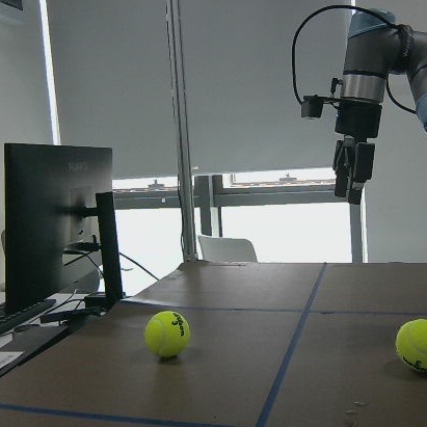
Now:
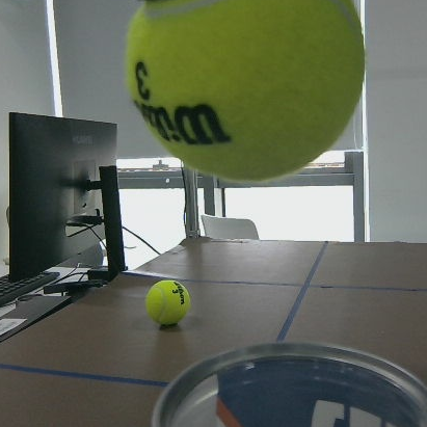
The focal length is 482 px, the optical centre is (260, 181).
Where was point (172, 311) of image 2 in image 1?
[172, 343]
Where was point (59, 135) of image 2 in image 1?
[55, 163]
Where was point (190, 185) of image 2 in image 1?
[187, 206]
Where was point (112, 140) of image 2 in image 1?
[108, 165]
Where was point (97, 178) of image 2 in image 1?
[93, 204]
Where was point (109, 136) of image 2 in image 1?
[105, 161]
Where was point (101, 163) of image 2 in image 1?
[97, 189]
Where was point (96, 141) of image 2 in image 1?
[91, 167]
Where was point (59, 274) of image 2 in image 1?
[56, 301]
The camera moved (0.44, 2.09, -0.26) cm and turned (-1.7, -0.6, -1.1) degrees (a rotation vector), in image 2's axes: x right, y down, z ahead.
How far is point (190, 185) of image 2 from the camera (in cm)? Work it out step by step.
In image 1: (187, 206)
Lens distortion: small
Corrected for the turn = (187, 206) rotated by (1.7, 0.6, 1.1) degrees = (192, 190)
Shift in y = 190 − 185 = 5 px, too small to triangulate
Depth by eye ≈ 138.9 cm
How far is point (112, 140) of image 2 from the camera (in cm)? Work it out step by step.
In image 1: (108, 165)
Lens distortion: small
Corrected for the turn = (108, 165) rotated by (1.7, 0.6, 1.1) degrees = (114, 148)
Shift in y = 148 − 140 = 8 px, too small to triangulate
Depth by eye ≈ 134.5 cm
